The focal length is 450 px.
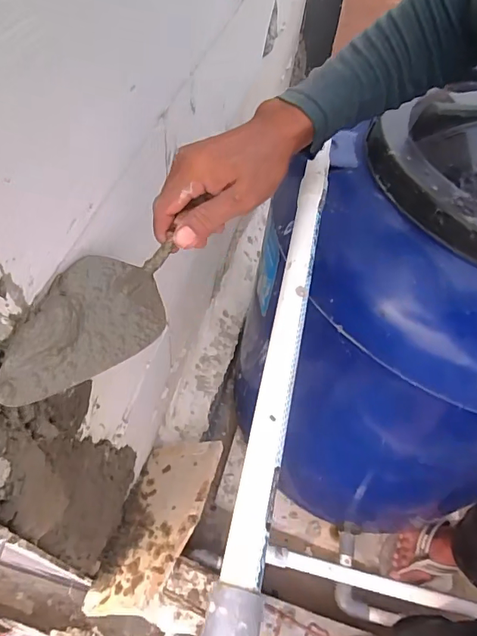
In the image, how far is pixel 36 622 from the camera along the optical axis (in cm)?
130.4

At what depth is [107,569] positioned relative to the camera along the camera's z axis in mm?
794

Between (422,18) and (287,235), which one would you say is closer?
(422,18)

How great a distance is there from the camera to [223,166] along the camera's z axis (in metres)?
0.340

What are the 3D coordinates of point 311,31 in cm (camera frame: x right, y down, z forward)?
(23.1, -90.5, 137.1)

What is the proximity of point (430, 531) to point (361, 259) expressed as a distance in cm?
80.7

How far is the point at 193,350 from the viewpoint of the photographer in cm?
116.6

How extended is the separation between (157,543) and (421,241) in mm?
639

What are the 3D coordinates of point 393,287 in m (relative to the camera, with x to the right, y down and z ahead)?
(0.193, -0.040, 0.577)

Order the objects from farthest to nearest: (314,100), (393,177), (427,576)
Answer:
(427,576), (393,177), (314,100)

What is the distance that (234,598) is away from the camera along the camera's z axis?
285 mm

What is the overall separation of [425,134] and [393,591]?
2.417 ft

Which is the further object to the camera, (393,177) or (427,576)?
(427,576)

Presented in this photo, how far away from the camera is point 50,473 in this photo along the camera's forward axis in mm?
468

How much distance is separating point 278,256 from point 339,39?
89.3cm

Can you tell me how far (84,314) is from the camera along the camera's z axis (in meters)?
0.336

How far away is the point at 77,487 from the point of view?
0.578 meters

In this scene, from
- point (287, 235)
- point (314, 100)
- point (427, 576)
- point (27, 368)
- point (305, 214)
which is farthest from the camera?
point (427, 576)

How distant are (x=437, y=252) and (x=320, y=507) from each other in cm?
74.2

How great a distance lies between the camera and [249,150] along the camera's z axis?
35.2cm

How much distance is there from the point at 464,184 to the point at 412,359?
223 mm

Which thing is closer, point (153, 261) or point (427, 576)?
point (153, 261)

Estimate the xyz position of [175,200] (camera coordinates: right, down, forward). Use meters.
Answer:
(-0.051, -0.095, 0.356)
